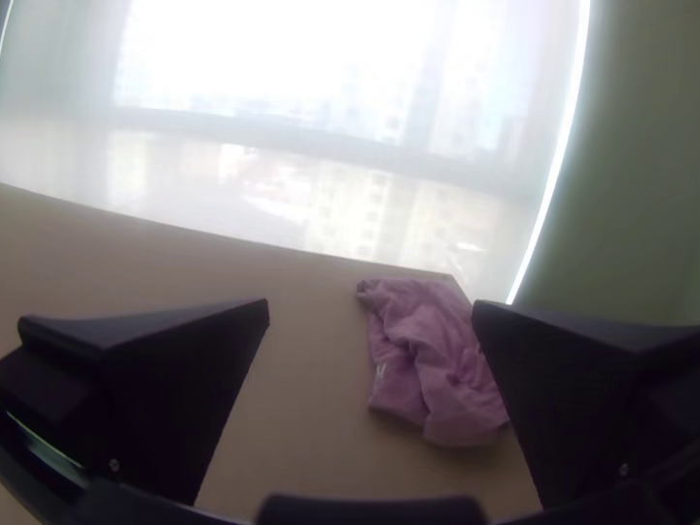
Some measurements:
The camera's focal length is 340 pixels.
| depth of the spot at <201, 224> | 782 millimeters |
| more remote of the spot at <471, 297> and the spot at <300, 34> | the spot at <471, 297> |
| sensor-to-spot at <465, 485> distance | 214 millimeters |
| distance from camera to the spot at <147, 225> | 524 millimeters |
